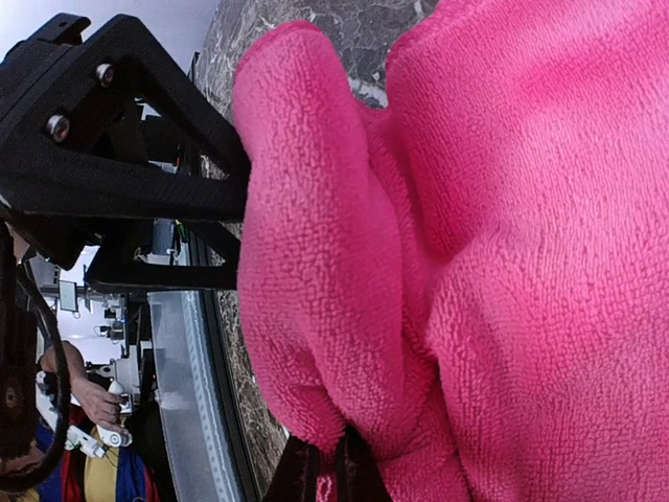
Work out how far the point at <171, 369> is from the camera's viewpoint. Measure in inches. ~19.6 inches
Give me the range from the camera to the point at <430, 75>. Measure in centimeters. ~8.5 centimeters
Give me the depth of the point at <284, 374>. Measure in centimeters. ~7.7 centimeters
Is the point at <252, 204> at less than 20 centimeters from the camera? yes
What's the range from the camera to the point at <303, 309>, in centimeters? ~7.0 centimeters
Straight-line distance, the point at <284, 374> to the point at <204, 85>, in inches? ~17.7 inches
